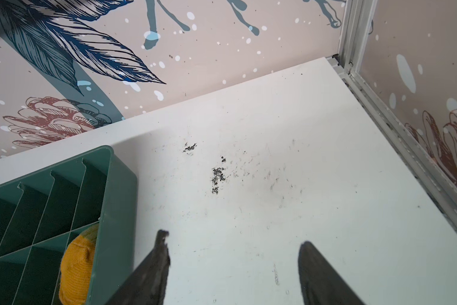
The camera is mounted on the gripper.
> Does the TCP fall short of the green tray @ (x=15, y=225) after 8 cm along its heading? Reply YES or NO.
YES
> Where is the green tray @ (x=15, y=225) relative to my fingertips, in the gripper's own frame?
In the gripper's frame, the offset from the fingertips to the green tray @ (x=15, y=225) is 35.1 cm to the left, 17.9 cm down and 17.0 cm forward.
